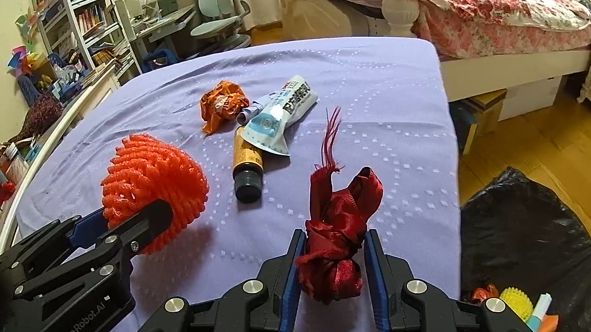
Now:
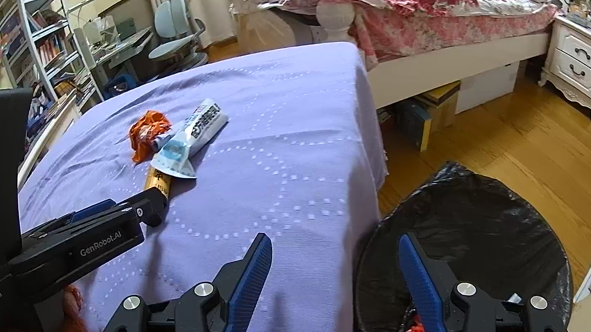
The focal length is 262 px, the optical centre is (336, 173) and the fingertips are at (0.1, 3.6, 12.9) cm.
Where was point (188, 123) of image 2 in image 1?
[279, 97]
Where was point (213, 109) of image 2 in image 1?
[304, 87]
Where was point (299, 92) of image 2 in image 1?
[391, 83]
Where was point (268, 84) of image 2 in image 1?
[353, 70]
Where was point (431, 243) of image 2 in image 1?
[487, 243]
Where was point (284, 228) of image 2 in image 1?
[405, 216]
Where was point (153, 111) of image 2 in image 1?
[228, 82]
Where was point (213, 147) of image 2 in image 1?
[304, 127]
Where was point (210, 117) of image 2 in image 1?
[302, 94]
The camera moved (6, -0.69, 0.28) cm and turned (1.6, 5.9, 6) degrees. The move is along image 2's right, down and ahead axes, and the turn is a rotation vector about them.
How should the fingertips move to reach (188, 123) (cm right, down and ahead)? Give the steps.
In image 1: (279, 97)
Lens distortion: too large to triangulate
Estimated depth ≈ 21.2 cm
Right of the camera ≈ -13.8 cm
Down from the camera ≈ -4.7 cm
From the fingertips = (right, down, depth) - fingertips = (-13.8, -4.7, 21.2) - (0.1, 3.6, 12.9) = (-13.9, -8.3, 8.3) cm
Between the fingers? no
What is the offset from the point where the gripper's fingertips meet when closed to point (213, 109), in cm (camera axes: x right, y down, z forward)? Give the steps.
In image 1: (304, 87)
Lens distortion: too large to triangulate
Estimated depth ≈ 23.6 cm
Right of the camera ≈ -12.3 cm
Down from the camera ≈ -6.5 cm
From the fingertips = (right, down, depth) - fingertips = (-12.3, -6.5, 23.6) - (0.1, 3.6, 12.9) = (-12.4, -10.1, 10.7) cm
Between the fingers? no
